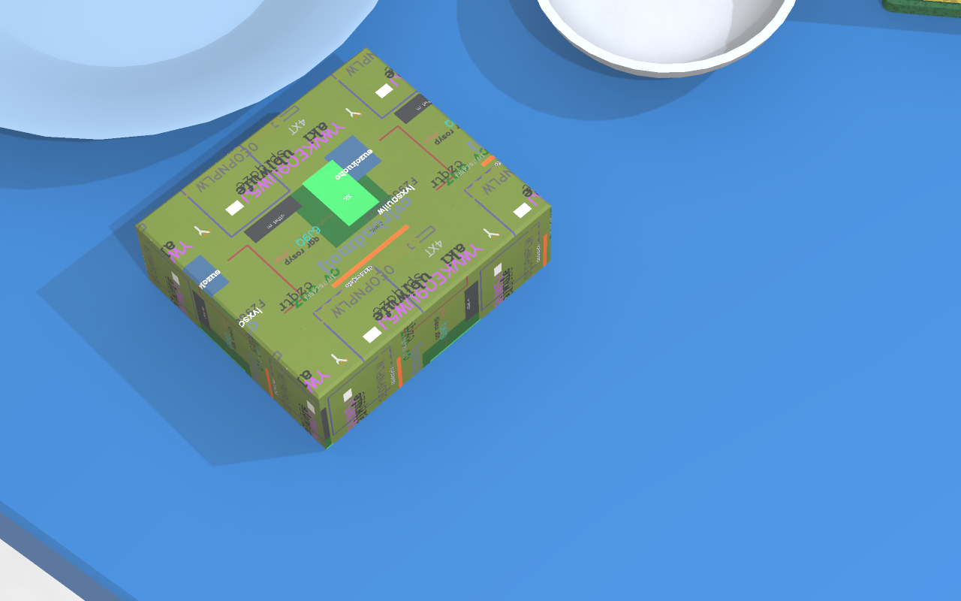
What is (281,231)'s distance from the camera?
0.640 m

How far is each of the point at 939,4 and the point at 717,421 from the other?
0.153 metres

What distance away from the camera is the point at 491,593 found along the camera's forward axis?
620 mm

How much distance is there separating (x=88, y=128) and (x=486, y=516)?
0.519 feet

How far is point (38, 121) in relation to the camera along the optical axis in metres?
0.671

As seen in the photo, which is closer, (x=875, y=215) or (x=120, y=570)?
(x=120, y=570)

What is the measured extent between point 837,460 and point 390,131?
0.496 ft

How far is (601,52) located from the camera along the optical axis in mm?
679

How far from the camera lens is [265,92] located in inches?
26.50

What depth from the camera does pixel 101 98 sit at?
2.248 feet

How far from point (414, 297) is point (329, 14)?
107 mm

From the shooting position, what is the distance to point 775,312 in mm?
660

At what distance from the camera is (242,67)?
68.9 cm

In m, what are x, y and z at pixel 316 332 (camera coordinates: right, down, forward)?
(-0.043, 0.008, 0.625)

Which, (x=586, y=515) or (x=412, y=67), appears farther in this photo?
(x=412, y=67)

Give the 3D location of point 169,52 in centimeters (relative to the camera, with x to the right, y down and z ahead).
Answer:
(-9.2, -7.3, 70.3)

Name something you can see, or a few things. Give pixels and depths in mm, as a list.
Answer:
- box (346, 245): 638 mm
